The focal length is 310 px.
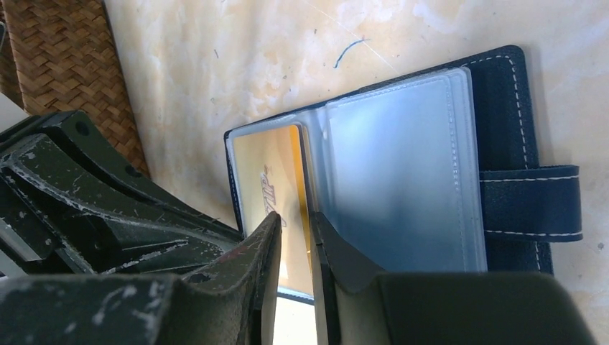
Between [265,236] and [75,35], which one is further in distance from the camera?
[75,35]

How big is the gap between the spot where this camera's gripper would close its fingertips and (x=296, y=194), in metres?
0.013

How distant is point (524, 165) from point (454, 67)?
0.042 meters

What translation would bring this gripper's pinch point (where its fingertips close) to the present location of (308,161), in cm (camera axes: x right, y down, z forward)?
(0.6, -2.7, 0.3)

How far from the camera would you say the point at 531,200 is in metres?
0.100

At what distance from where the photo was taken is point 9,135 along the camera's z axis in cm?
14.7

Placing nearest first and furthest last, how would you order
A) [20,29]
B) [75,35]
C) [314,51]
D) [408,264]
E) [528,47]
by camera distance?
[528,47], [408,264], [314,51], [20,29], [75,35]

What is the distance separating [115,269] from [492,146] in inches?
7.46

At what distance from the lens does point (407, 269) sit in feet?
0.413

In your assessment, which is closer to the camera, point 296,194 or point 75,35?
point 296,194

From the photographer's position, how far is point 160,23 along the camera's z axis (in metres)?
0.251

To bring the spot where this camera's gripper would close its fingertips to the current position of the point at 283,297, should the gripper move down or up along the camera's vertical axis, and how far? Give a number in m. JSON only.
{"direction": "down", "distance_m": 0.049}

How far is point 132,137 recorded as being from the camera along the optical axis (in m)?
0.285

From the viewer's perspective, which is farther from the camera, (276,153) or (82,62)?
(82,62)

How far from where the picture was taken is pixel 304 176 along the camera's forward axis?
0.497ft

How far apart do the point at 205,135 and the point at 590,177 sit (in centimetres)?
20.7

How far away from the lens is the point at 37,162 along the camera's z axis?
0.133 m

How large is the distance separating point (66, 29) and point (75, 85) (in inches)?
2.33

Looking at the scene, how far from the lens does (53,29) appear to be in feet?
0.887

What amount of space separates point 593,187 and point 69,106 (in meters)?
0.333

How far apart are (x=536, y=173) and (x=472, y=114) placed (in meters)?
0.027

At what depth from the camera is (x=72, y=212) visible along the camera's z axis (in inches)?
5.88

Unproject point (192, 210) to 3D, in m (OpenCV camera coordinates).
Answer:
(-0.066, 0.021, 0.180)

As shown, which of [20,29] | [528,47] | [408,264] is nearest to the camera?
[528,47]

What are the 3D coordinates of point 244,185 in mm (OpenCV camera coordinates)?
(-35, 6, 182)

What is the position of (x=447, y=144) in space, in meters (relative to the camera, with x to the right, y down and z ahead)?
(0.051, -0.011, 0.111)

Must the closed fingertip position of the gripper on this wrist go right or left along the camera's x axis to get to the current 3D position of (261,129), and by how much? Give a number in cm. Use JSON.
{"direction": "left", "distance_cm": 2.0}
